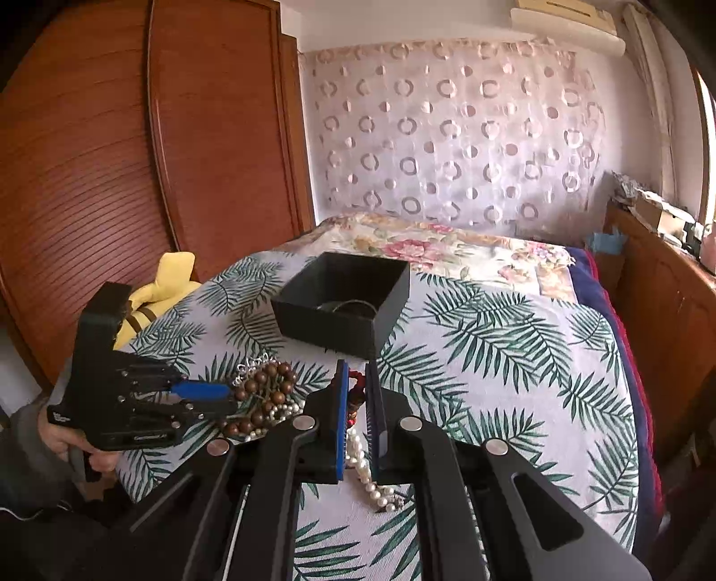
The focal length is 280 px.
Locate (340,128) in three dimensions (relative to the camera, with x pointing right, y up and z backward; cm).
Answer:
(-13.5, 141.3, -193.4)

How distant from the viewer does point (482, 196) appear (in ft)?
5.864

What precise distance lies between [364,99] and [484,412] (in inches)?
88.40

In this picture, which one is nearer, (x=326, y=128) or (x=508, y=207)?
(x=508, y=207)

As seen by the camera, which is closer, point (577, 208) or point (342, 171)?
point (577, 208)

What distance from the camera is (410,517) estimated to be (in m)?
0.148

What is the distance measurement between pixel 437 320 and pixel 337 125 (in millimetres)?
2182

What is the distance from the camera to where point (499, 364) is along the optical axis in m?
0.257

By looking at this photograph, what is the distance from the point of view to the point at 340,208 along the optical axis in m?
2.347

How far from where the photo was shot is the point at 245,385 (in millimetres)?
246

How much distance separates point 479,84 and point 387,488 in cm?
216.5

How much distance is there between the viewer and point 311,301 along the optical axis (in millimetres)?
366

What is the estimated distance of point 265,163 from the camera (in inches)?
45.19

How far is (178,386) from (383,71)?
89.21 inches

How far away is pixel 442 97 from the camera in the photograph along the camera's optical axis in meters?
1.490

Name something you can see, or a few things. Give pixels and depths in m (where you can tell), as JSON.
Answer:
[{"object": "yellow plush toy", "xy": [161, 281], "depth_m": 0.588}, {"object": "red cord bracelet", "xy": [355, 384]}]

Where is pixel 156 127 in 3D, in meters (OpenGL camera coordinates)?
(-0.673, 0.586, -0.601)

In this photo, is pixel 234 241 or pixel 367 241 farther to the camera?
pixel 367 241
